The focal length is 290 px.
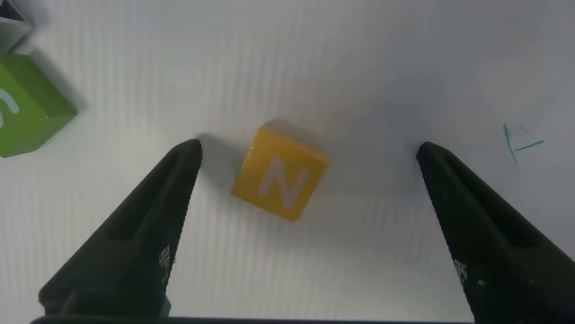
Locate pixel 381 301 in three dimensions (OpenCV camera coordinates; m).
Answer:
(0.047, 0.066, 0.141)

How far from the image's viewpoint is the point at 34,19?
11.6 cm

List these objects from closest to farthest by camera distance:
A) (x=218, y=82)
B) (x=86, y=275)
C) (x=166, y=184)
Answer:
1. (x=86, y=275)
2. (x=166, y=184)
3. (x=218, y=82)

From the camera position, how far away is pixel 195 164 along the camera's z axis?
0.381ft

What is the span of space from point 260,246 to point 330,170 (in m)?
0.048

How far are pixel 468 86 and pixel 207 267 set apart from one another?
0.140m

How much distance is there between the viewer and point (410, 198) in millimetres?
128

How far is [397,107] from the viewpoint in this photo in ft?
0.391

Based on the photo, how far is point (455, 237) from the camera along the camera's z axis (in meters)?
0.096

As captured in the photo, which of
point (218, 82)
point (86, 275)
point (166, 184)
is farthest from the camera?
point (218, 82)

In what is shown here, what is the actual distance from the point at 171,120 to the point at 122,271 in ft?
0.241

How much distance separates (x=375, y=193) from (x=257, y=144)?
0.187ft

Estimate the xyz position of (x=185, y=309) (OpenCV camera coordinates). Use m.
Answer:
(-0.051, 0.073, 0.148)

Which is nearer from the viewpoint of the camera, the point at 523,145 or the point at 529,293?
the point at 529,293

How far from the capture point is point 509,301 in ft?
0.239

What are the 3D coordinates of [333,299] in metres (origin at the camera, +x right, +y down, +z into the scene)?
(0.024, 0.065, 0.142)

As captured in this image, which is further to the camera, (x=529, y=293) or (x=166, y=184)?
(x=166, y=184)

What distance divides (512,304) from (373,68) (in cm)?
8.8

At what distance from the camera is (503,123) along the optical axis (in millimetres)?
119

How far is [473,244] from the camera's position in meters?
0.087

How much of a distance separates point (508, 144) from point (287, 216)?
9.7cm

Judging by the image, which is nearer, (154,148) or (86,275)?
(86,275)

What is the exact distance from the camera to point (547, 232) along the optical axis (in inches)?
5.09
